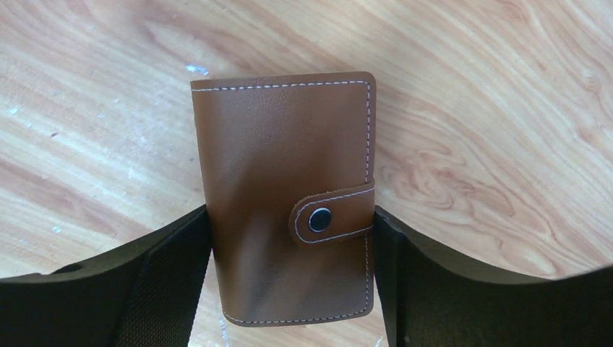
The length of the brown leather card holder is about 0.102 m.
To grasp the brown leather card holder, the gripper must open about 0.067 m.
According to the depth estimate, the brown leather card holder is 0.113 m from the camera.
